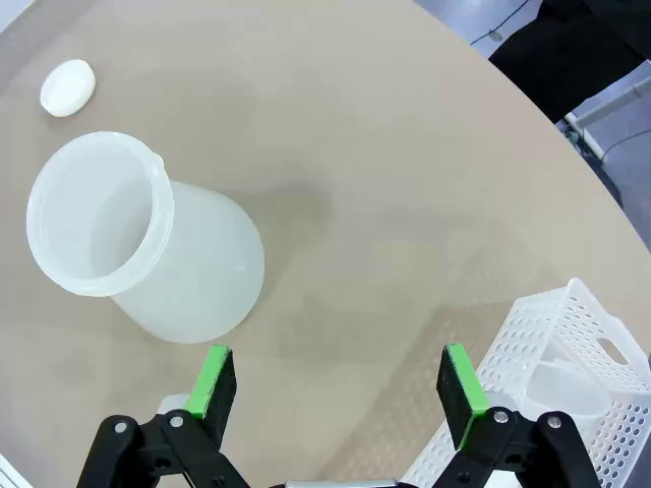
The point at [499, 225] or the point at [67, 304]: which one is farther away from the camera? the point at [499, 225]
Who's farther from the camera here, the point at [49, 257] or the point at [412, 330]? the point at [412, 330]
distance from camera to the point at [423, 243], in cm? 28.3 centimetres
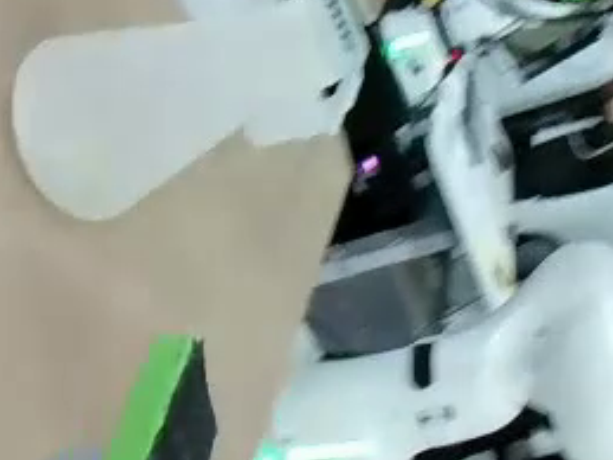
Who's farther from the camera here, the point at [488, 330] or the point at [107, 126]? the point at [488, 330]
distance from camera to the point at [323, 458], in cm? 86.8 centimetres
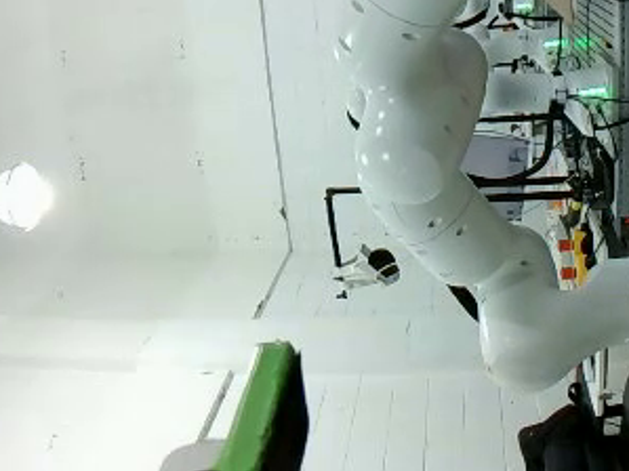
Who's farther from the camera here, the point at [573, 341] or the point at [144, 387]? the point at [144, 387]
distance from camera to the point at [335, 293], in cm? 468.9 centimetres
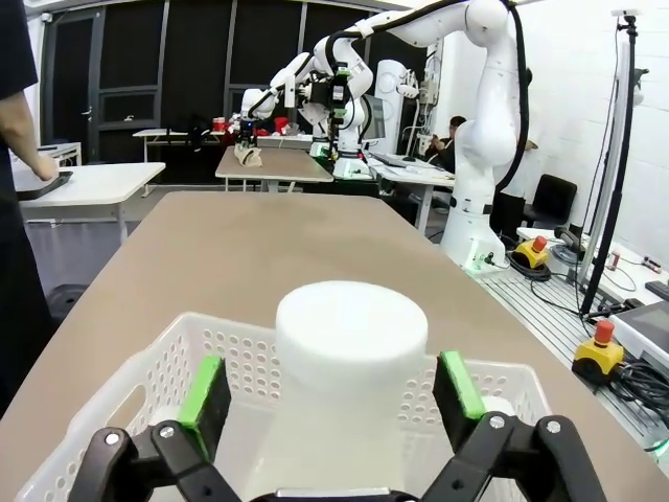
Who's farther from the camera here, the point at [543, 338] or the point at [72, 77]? the point at [72, 77]
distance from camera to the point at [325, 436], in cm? 12.2 centimetres
